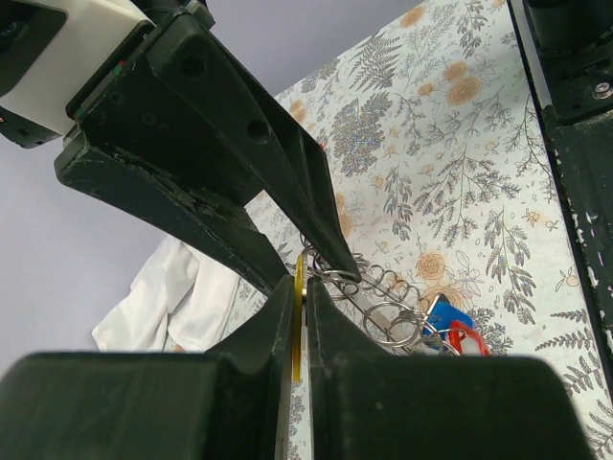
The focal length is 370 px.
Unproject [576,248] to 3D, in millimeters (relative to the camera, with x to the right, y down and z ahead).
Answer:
(207, 11, 285)

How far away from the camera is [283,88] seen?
0.809 metres

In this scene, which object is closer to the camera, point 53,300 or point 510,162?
point 510,162

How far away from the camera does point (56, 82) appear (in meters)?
0.136

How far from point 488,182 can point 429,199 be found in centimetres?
6.0

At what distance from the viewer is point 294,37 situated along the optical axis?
2.342 ft

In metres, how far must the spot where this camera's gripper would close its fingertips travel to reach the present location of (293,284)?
0.015

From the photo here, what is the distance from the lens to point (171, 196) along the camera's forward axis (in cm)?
15.4

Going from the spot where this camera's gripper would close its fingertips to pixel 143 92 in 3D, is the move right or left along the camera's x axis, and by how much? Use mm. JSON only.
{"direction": "left", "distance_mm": 58}

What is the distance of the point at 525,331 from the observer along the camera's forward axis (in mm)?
282

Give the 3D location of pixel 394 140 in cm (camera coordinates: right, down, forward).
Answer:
(10.8, -12.0, 47.3)

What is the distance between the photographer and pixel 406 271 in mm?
375

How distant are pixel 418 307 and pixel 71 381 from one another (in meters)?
0.344

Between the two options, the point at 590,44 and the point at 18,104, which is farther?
the point at 590,44

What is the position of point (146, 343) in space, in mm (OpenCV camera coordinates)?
(-266, 178, 606)

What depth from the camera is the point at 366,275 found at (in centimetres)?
40.1

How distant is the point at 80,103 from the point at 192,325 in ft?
1.515

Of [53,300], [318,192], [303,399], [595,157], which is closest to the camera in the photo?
[318,192]

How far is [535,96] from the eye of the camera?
36.9 cm

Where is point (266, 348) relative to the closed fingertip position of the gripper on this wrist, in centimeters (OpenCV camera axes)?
(-0.5, 0.5, -7.0)

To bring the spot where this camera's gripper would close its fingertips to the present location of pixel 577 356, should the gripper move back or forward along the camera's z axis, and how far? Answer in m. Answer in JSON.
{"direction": "forward", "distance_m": 0.105}

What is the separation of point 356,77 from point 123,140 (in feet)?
1.707

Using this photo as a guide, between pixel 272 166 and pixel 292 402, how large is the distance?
31.7 centimetres

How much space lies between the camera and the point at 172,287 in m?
0.603

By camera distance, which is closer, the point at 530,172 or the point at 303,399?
the point at 530,172

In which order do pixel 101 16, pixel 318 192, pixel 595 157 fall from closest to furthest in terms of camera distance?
1. pixel 101 16
2. pixel 318 192
3. pixel 595 157

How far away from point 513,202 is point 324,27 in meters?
0.527
